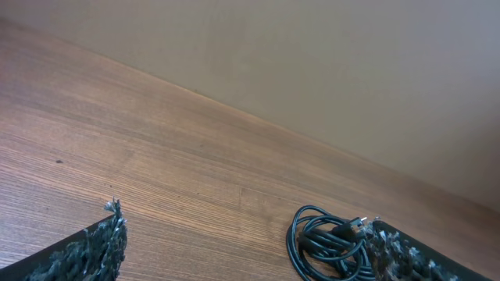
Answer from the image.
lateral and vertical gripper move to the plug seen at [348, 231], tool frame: 12.3 centimetres to the right and 17.0 centimetres down.
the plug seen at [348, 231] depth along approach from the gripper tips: 16.5 centimetres.
